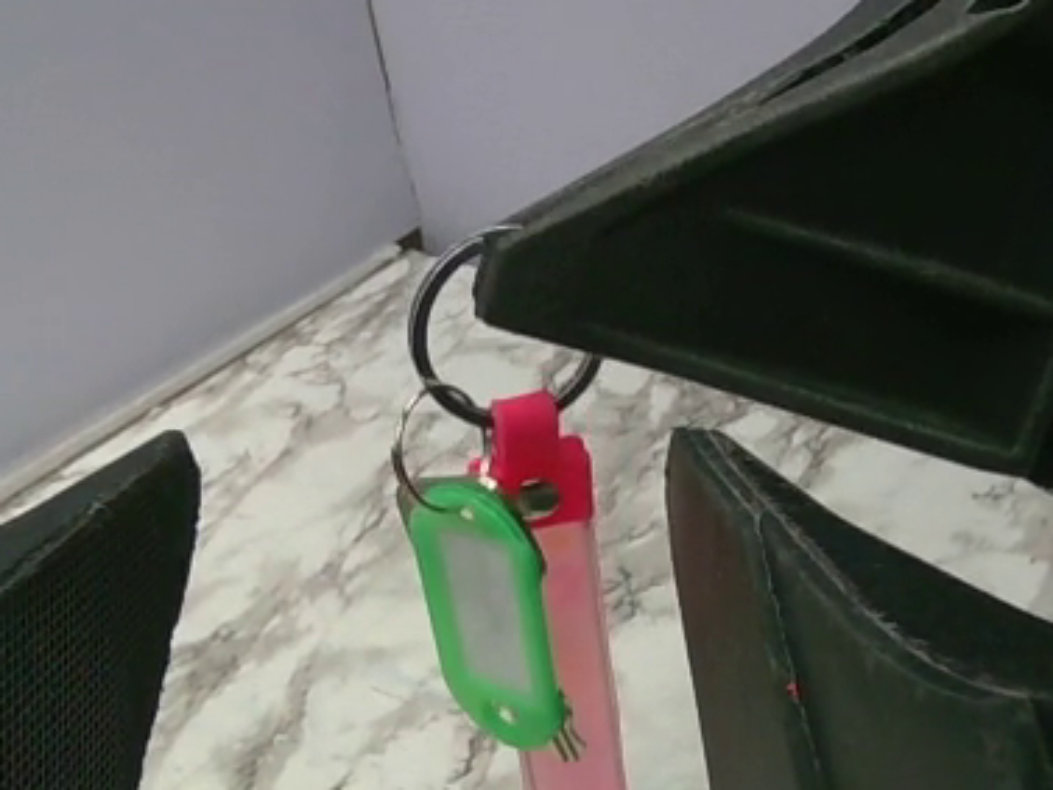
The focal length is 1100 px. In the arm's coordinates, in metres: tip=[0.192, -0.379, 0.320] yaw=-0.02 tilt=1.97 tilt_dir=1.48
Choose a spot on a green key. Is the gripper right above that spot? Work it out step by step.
Green key: at (479, 554)
Spot straight below the gripper: (451, 545)
Gap right in the image ≈ 0.003 m
Gap up in the image ≈ 0.000 m
Image right, in the arm's axes = (cos(yaw), sin(yaw)) = (cos(-0.02), sin(-0.02)) = (1.000, -0.020)
Image up, in the arm's axes = (-sin(yaw), cos(yaw)) = (0.020, 1.000)
Move = gap right × image right + gap up × image up = 0.003 × (1.000, -0.020) + 0.000 × (0.020, 1.000) = (0.003, 0.000) m
Goal = tip + move = (0.192, -0.379) + (0.003, 0.000) = (0.195, -0.379) m
Distance to move = √(0.003² + 0.000²) = 0.003 m
Lined up (within 0.02 m)? 0.003 < 0.02, so yes
